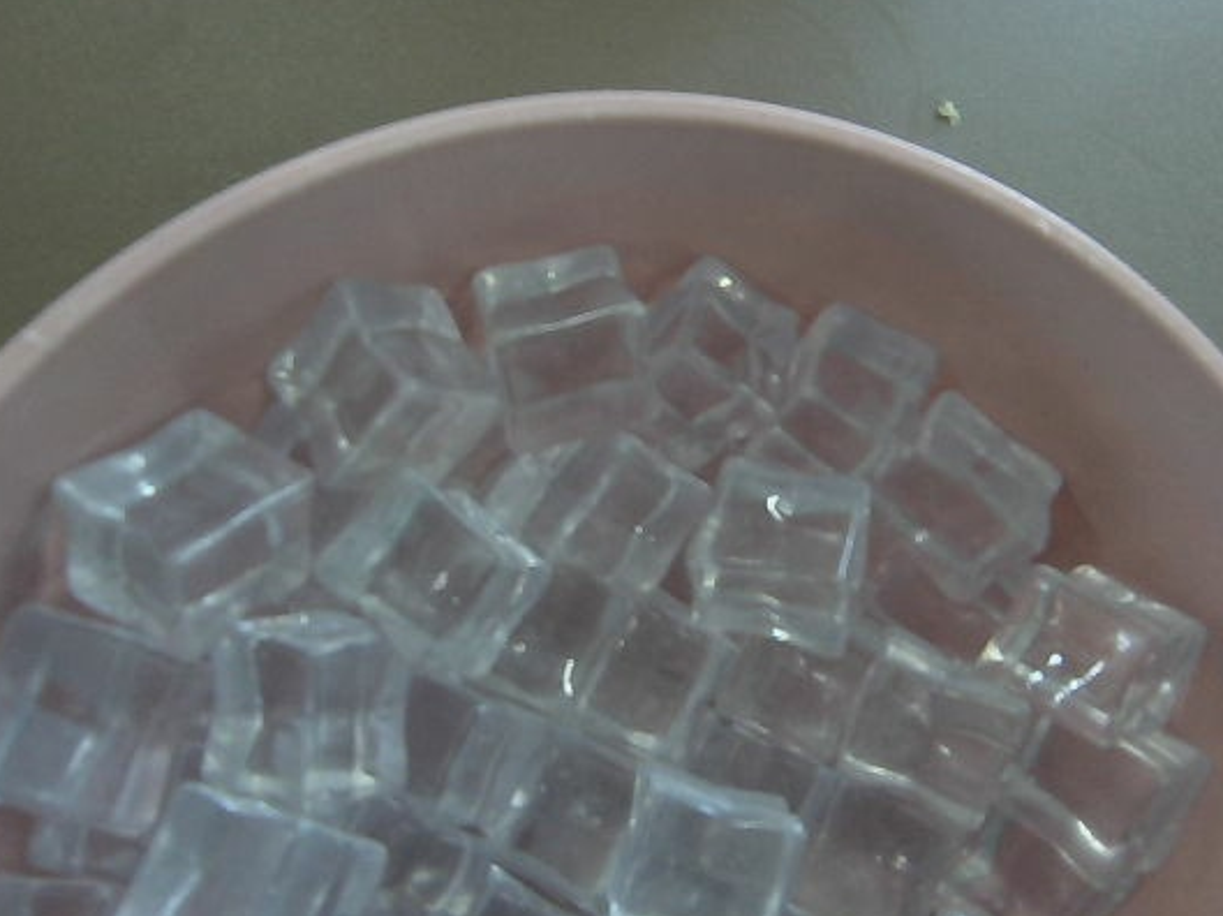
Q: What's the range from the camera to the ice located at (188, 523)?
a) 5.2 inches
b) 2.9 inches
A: a
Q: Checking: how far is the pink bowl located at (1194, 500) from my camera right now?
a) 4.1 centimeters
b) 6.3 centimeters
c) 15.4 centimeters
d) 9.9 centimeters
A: c
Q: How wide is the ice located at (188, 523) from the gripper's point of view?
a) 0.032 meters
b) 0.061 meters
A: a
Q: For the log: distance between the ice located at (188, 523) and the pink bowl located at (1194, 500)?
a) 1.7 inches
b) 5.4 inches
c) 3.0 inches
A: b
